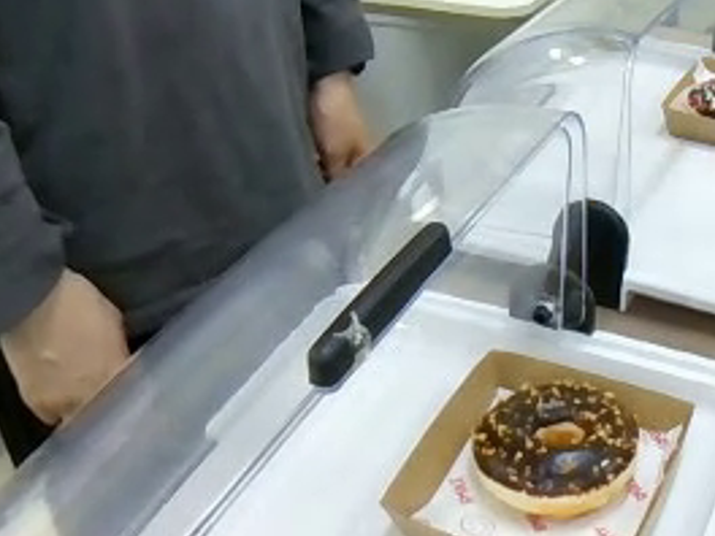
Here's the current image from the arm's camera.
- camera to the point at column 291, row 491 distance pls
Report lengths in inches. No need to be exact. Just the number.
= 22
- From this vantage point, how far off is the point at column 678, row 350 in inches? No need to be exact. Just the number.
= 25
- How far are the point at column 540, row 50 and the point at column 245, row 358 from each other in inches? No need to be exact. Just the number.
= 16
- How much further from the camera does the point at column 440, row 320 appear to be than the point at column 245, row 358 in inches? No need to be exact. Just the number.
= 11
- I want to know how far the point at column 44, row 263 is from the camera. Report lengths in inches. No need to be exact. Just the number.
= 25
